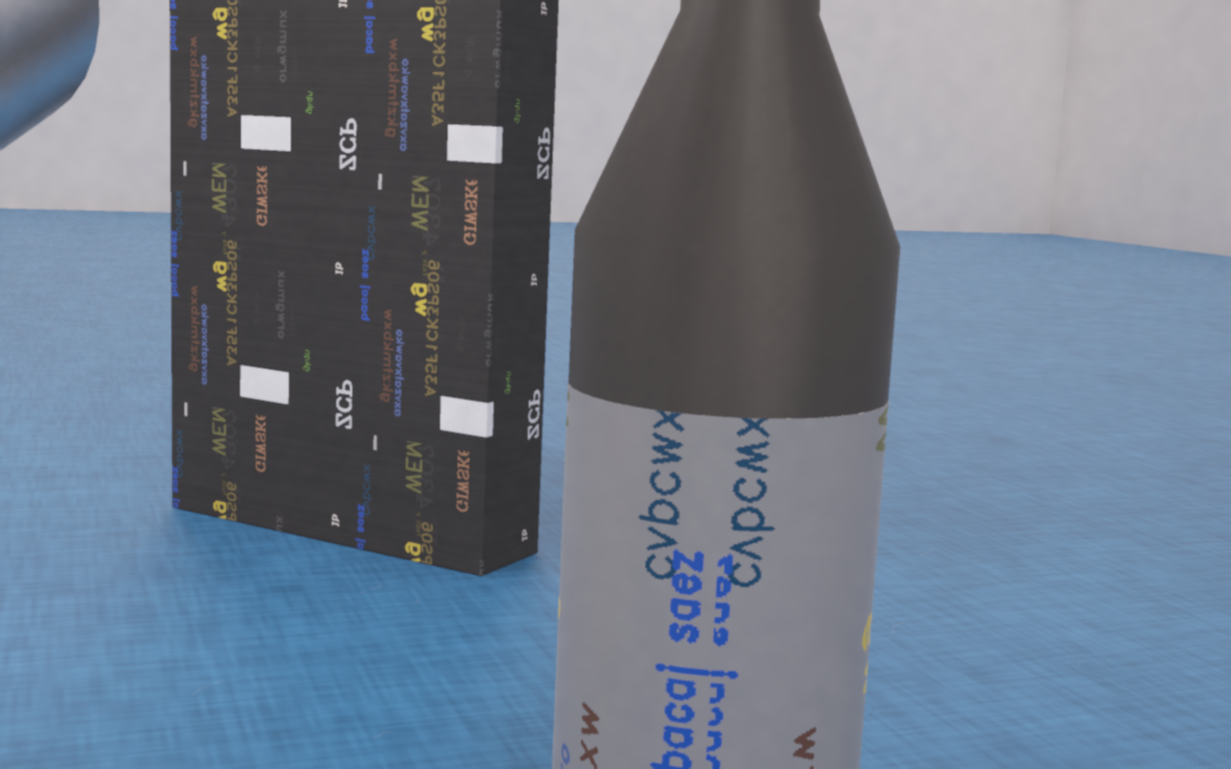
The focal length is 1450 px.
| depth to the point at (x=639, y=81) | 356.1 centimeters. |
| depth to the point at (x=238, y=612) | 62.0 centimeters. |
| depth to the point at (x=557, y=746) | 35.0 centimeters. |
